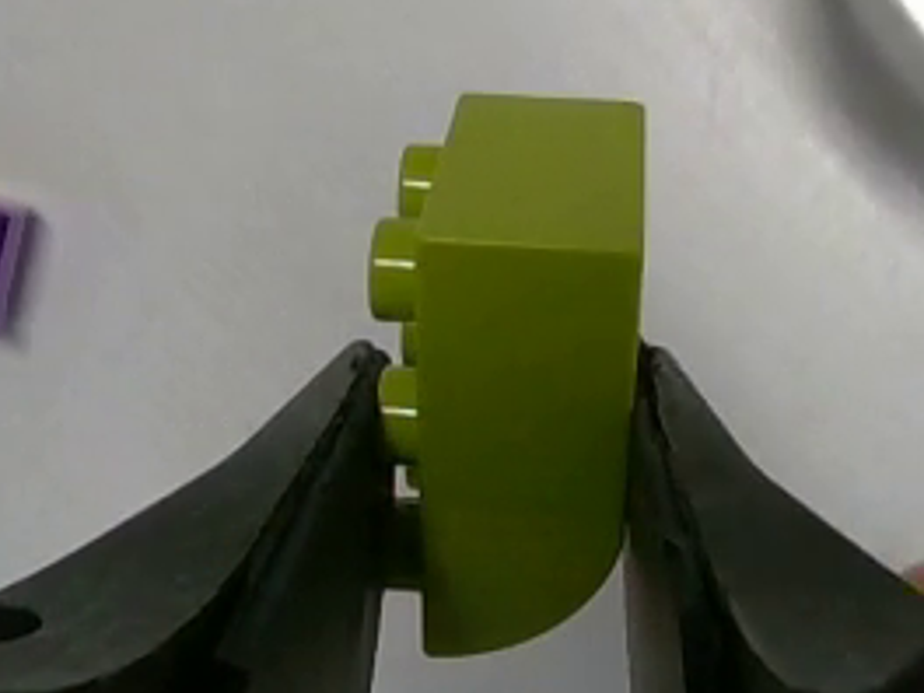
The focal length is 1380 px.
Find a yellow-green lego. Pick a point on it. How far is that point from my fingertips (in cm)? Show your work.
Where the fingertips would meet: pixel (510, 376), depth ≈ 14.9 cm
Yellow-green lego: pixel (509, 257), depth ≈ 11.7 cm
Forward = object depth - fingertip depth = 11.7 - 14.9 = -3.2 cm
Right of the fingertips ≈ 0.1 cm
Down from the fingertips ≈ -1.4 cm
Total distance = √(forward² + right² + down²) = √((-3.2)² + 0.1² + (-1.4)²) = 3.5 cm
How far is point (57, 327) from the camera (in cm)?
34.0
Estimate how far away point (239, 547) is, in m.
0.089
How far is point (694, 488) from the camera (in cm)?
10.1
